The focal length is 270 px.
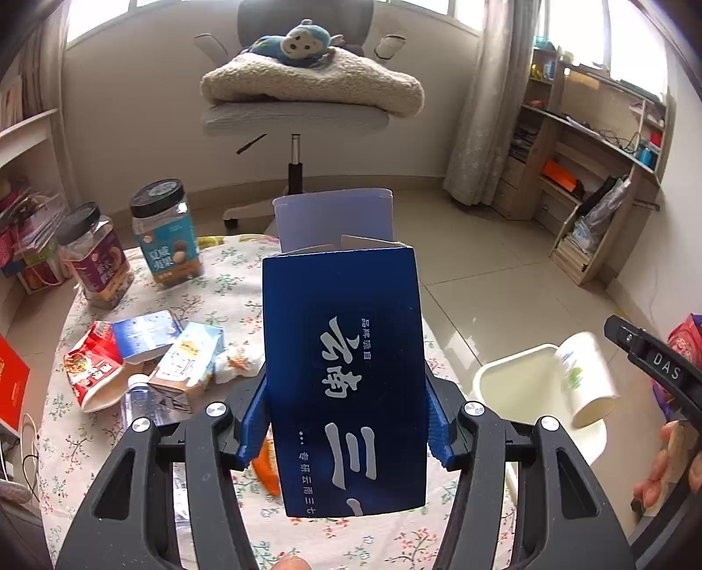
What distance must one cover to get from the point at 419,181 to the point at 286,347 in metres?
1.561

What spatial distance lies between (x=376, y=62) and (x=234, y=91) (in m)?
0.467

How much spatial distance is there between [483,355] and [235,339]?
0.636m

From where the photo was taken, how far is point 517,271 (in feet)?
3.245

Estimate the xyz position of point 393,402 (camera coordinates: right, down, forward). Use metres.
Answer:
(0.017, 0.039, 0.089)

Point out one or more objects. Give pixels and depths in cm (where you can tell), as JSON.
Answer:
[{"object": "floral tablecloth", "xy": [220, 294], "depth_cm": 38.6}, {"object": "red snack bag", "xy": [90, 366]}, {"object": "cup", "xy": [586, 379]}, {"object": "bin", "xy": [513, 386], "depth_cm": 37.1}, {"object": "clear bottle", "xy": [141, 399]}, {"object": "milk carton", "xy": [189, 364], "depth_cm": 25.3}]

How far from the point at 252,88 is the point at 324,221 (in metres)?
0.591

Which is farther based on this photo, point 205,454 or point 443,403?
point 443,403

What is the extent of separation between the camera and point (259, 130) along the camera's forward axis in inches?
20.48

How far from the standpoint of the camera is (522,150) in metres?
1.122

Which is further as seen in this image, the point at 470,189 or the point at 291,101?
the point at 470,189

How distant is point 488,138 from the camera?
3.433ft

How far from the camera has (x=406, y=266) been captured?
0.318 feet

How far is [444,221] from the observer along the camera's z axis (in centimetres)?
121.9

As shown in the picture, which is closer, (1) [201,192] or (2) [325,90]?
(2) [325,90]

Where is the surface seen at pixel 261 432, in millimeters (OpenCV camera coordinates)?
(-29, 49, 81)

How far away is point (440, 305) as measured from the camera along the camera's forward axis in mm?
800

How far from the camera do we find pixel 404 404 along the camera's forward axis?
0.291 feet
